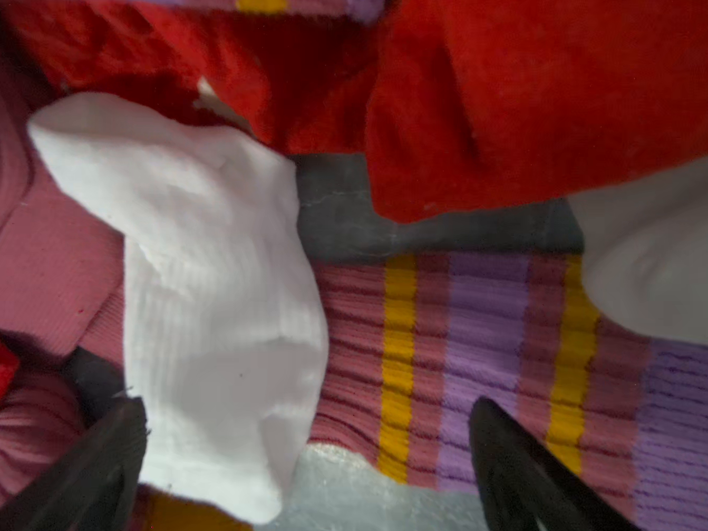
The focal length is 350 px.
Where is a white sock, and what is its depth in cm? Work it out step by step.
Pixel: (221, 295)
Edge pixels: (123, 324), (309, 264)
Apparent span = √((309 − 123)² + (324 − 264)²) = 195 px
True span ≈ 6.0 cm
Depth = focal length × true span / apparent span = 350 × 6.0 / 195 = 10.8 cm
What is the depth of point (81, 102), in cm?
10.0
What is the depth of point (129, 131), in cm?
9.7
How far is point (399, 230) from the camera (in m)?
0.12
